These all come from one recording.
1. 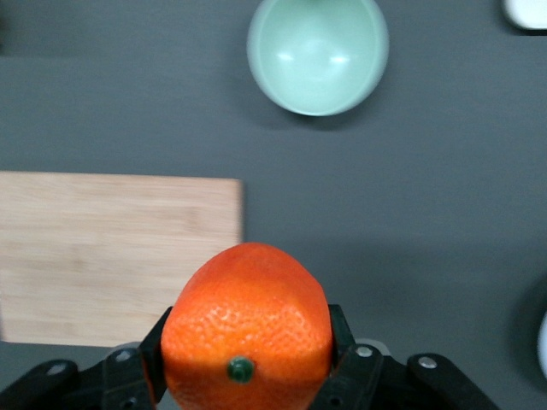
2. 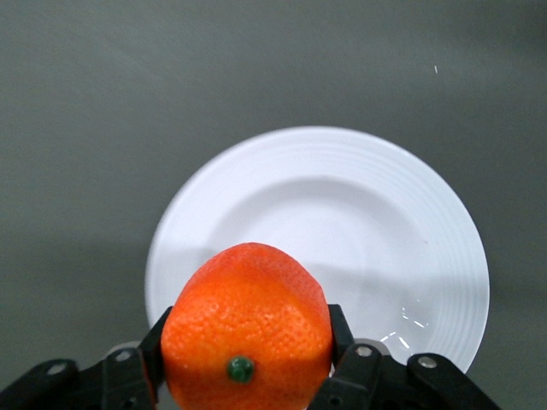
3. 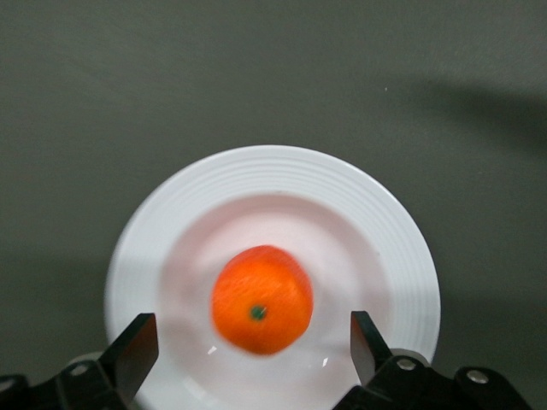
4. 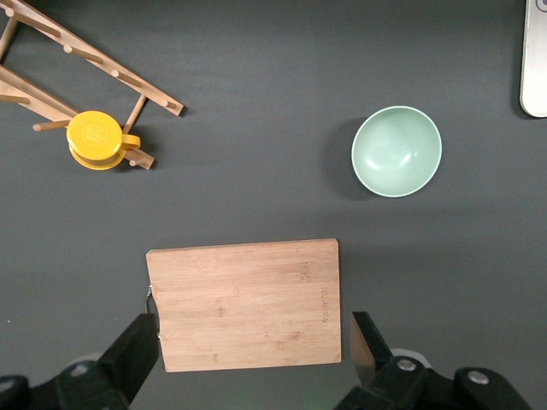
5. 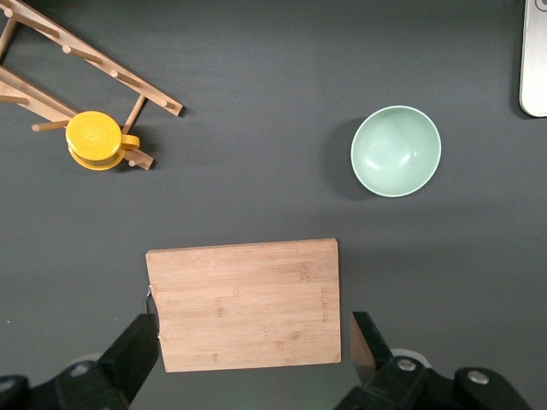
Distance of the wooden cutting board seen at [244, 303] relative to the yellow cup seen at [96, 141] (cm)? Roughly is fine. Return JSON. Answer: {"result_cm": 35}
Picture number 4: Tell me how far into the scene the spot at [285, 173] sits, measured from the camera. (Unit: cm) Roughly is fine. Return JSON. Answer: {"result_cm": 55}
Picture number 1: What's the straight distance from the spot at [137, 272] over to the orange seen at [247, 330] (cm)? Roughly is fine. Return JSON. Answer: {"result_cm": 36}
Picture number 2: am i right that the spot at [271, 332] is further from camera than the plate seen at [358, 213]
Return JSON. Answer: {"result": false}
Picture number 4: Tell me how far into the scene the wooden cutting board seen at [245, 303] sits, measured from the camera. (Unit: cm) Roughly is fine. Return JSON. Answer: {"result_cm": 59}
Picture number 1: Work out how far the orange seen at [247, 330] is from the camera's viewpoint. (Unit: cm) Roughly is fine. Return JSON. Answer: {"result_cm": 12}
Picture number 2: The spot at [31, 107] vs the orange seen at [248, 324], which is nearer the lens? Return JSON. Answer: {"result": "orange seen at [248, 324]"}
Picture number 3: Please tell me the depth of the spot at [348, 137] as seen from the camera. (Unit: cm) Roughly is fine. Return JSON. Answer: {"result_cm": 24}
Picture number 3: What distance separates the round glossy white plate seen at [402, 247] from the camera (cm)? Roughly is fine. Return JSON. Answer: {"result_cm": 22}
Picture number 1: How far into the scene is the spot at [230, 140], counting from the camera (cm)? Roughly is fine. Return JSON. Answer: {"result_cm": 41}
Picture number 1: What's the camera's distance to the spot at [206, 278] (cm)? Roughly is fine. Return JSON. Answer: {"result_cm": 13}
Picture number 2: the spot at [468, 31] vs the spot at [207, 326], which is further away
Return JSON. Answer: {"result": "spot at [468, 31]"}
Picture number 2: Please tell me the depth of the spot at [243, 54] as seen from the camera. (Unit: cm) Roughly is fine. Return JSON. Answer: {"result_cm": 23}
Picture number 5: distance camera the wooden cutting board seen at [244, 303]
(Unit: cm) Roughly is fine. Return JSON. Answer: {"result_cm": 59}
